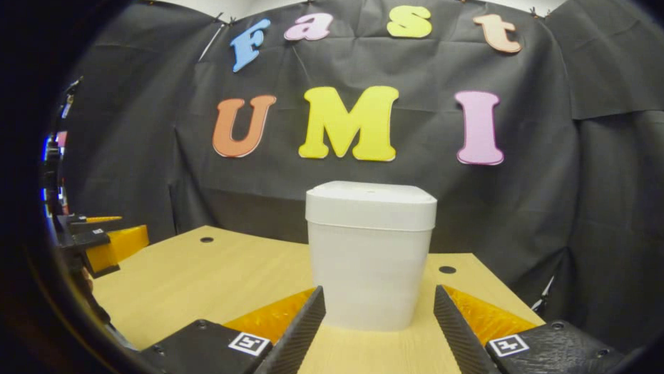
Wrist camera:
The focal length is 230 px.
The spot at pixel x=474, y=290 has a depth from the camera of 44.7 centimeters.
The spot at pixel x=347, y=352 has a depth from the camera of 30.1 centimeters.
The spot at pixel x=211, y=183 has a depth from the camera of 92.9 centimeters.
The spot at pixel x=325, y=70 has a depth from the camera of 80.0 centimeters.
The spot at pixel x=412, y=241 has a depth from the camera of 30.7 centimeters.
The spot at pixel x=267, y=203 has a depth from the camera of 86.6 centimeters.
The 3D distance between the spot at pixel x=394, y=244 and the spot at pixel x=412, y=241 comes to 2.7 centimeters.
